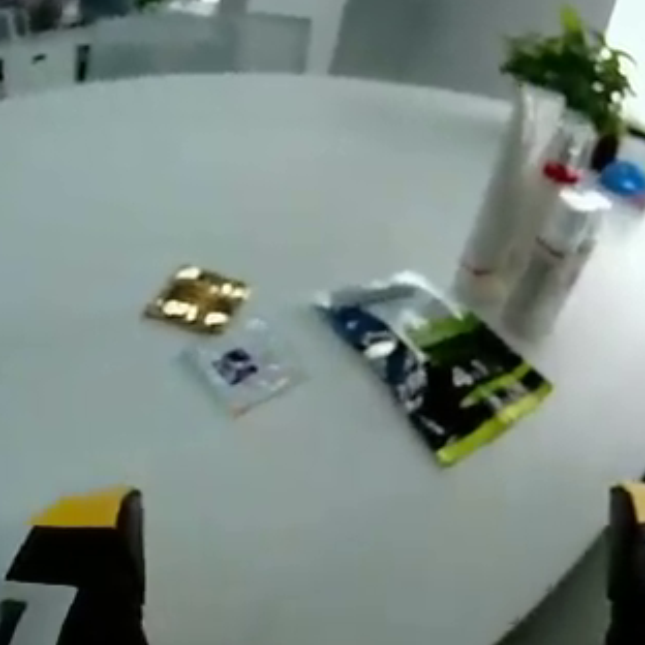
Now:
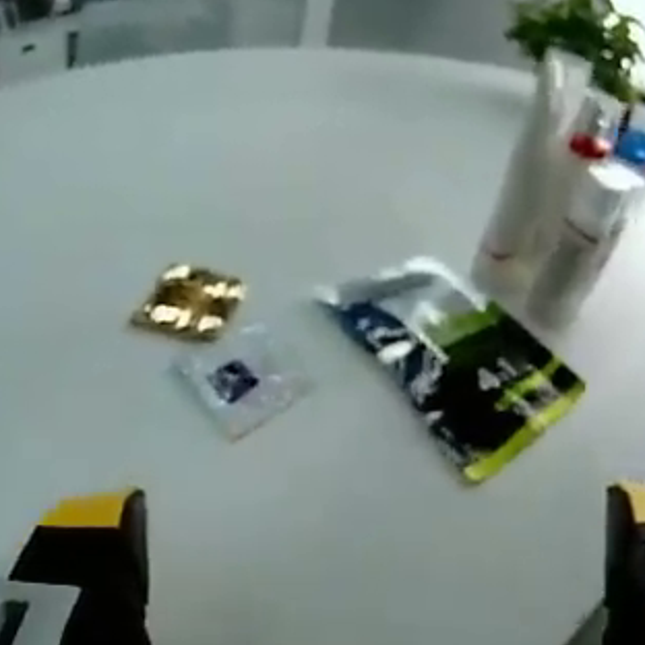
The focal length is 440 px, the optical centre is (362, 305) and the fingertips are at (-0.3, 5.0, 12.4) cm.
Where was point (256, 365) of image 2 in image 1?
[257, 355]
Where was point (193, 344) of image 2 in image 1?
[200, 335]
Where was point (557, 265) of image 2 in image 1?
[529, 280]
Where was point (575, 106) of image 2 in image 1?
[546, 136]
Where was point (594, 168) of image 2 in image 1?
[565, 192]
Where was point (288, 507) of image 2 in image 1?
[280, 476]
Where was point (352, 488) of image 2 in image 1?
[337, 463]
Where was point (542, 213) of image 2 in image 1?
[517, 234]
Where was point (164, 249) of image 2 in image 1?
[170, 253]
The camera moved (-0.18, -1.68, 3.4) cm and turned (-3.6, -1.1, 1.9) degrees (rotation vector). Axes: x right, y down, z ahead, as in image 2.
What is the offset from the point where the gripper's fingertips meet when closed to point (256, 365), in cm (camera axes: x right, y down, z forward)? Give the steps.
In image 1: (257, 355)
Lens distortion: small
With the camera's turn undone = (257, 355) rotated by (3.6, 1.1, -1.9) degrees = (268, 330)
Disparity in y = 330 - 365 = -35 px
Pixels from centre = 330 - 305 = 25 px
Depth = (focal length × move down - pixels from centre × move ahead) / disparity = (440 × (-1.68) - 25 × 3.4) / (-35) = (-739.2 - 85) / (-35) = -824.2 / (-35) = 23.5 cm
Right of the camera ≈ -5.8 cm
Down from the camera ≈ 3.3 cm
Offset = (right, down, depth) - fingertips = (-5.8, 3.3, 23.5) - (-0.3, 5.0, 12.4) = (-5.5, -1.7, 11.1) cm
Between the fingers? no
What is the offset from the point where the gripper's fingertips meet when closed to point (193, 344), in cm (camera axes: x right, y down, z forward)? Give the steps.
In image 1: (200, 335)
Lens distortion: small
With the camera's turn undone = (200, 335) rotated by (3.6, 1.1, -1.9) degrees = (211, 312)
Disparity in y = 312 - 344 = -32 px
Pixels from centre = 312 - 305 = 7 px
Depth = (focal length × move down - pixels from centre × move ahead) / disparity = (440 × (-1.68) - 7 × 3.4) / (-32) = (-739.2 - 23.8) / (-32) = -763 / (-32) = 23.8 cm
Right of the camera ≈ -9.7 cm
Down from the camera ≈ 2.2 cm
Offset = (right, down, depth) - fingertips = (-9.7, 2.2, 23.8) - (-0.3, 5.0, 12.4) = (-9.4, -2.8, 11.4) cm
Between the fingers? no
